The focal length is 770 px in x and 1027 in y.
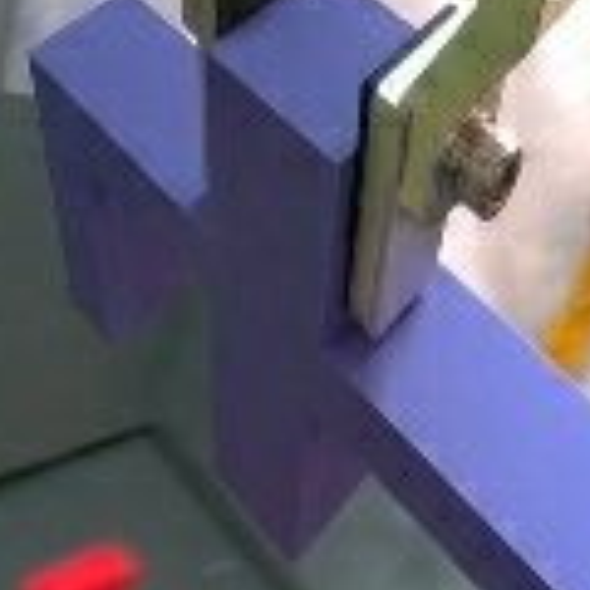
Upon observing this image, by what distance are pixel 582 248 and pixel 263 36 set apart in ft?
1.916

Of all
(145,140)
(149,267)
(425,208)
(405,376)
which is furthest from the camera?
(149,267)

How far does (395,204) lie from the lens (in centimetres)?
12.2

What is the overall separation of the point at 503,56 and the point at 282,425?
0.083 m

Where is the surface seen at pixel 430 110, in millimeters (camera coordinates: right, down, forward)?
(19, -19, 111)

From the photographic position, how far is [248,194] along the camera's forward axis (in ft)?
0.458

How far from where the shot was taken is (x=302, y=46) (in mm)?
134

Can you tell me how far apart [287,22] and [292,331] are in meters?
0.042

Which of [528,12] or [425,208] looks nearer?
[528,12]

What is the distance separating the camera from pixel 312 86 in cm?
12.9

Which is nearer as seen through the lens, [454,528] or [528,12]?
[528,12]

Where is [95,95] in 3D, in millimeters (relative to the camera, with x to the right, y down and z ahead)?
(-46, -34, 177)

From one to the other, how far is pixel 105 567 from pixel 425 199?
1.318ft

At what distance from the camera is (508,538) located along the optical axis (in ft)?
0.417

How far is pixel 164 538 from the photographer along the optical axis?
567mm

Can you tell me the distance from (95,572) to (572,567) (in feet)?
1.271

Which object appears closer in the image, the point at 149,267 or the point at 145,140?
the point at 145,140

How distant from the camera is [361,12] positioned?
141 millimetres

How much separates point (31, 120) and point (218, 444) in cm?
42.3

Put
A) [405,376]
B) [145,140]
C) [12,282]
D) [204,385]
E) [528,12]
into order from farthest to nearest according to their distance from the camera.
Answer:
[204,385] → [12,282] → [145,140] → [405,376] → [528,12]

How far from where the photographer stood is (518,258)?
2.273 ft

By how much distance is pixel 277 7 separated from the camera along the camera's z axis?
0.139 meters

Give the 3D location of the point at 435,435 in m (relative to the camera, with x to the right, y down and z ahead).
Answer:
(0.025, 0.019, 0.136)
